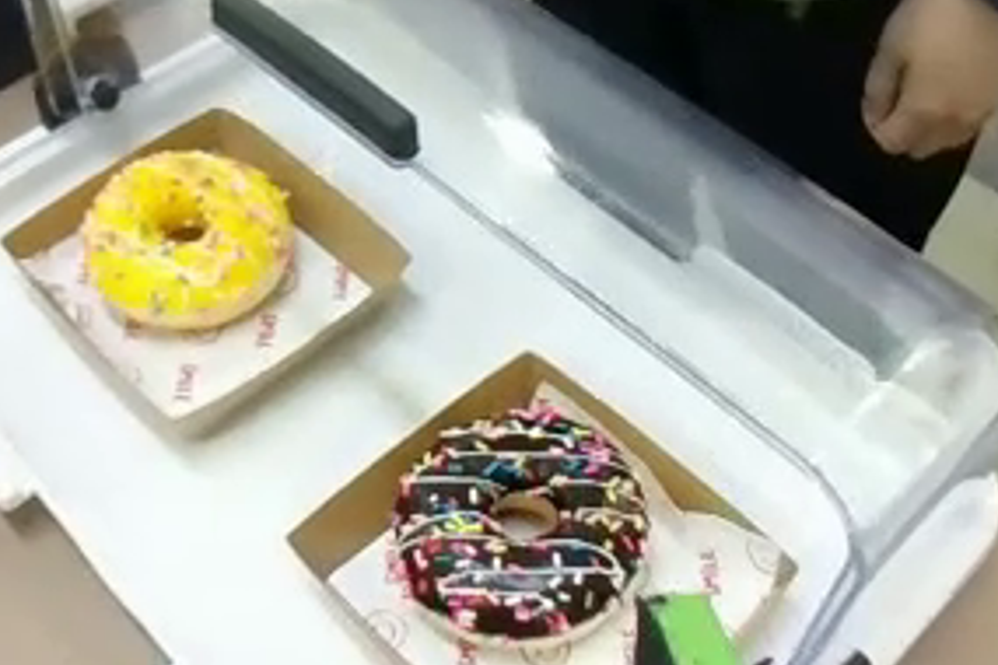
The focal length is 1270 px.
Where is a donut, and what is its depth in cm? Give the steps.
Position in the image: (537, 467)
Edges: (393, 523), (649, 523)
Size in the image = 649 - 393 = 256 px
True size ~ 9.3 cm
Depth = focal length * true size / size in the image = 1270 * 9.3 / 256 = 46.1 cm
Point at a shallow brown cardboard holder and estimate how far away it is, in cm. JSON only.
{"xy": [320, 204], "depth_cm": 57.2}
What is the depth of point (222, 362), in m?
0.54
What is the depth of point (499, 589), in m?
0.43
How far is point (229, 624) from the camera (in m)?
0.46
